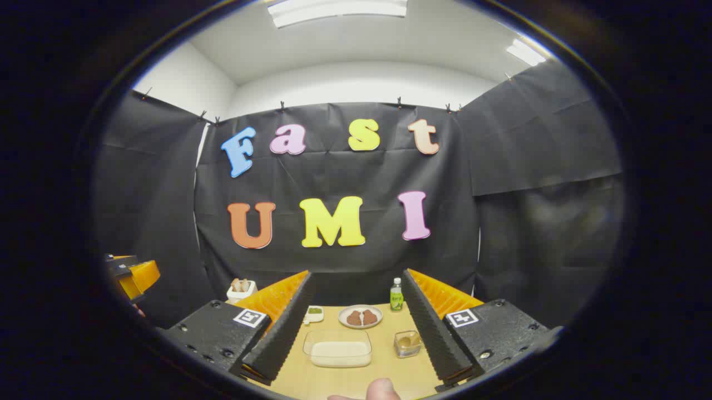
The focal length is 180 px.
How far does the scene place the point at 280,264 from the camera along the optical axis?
89.0cm

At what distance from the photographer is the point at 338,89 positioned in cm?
137.5

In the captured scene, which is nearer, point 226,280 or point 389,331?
point 389,331

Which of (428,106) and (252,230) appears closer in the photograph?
(252,230)

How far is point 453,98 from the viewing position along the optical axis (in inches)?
54.08

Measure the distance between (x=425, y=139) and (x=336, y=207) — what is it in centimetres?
78.0

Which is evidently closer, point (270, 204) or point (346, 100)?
point (270, 204)

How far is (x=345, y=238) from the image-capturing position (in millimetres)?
956

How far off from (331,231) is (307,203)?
0.222 metres

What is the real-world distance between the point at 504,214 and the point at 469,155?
533mm

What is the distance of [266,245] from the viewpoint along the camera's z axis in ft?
2.931

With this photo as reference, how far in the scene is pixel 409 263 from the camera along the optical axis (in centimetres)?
94.5

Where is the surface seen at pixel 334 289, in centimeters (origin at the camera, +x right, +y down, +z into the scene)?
(-12.6, 54.8, 90.2)

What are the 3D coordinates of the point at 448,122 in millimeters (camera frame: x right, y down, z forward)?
(690, -692, 1098)

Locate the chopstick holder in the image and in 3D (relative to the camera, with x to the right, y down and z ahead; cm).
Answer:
[241, 289], at (-51.6, 44.1, 59.6)

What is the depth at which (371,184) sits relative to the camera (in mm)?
1019

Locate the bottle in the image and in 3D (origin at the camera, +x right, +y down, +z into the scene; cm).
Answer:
[395, 295], at (17.3, 46.2, 68.2)

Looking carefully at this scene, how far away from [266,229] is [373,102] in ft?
3.908

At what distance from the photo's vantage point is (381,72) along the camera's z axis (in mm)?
1436

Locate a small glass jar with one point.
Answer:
(408, 343)

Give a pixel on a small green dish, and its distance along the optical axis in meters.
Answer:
(314, 313), 0.680 meters
